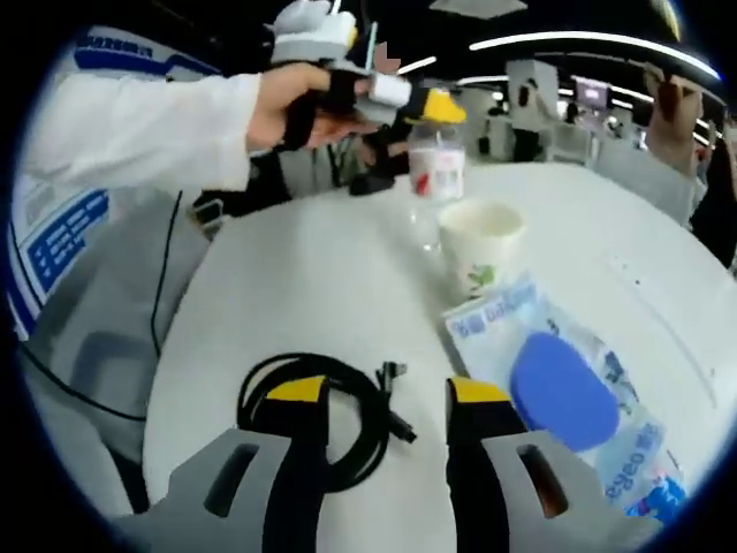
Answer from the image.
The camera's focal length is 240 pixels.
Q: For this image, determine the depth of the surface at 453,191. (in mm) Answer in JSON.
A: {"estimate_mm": 228}
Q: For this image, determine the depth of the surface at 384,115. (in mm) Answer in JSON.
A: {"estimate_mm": 181}
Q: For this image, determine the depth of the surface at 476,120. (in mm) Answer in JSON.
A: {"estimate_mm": 3619}
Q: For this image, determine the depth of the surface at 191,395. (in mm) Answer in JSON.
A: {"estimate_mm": 151}
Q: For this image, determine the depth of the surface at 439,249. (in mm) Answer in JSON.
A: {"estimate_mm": 295}
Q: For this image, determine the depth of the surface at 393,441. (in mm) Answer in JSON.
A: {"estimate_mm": 129}
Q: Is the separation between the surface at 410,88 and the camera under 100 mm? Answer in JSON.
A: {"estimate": false}
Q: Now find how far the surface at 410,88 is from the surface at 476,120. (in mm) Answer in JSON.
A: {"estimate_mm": 4640}
